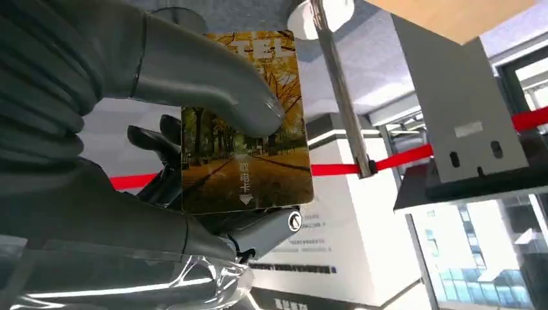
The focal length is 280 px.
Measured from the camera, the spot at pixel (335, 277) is 3.21m away.
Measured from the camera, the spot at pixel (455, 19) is 0.39m away.
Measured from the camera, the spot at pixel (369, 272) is 2.88m away.
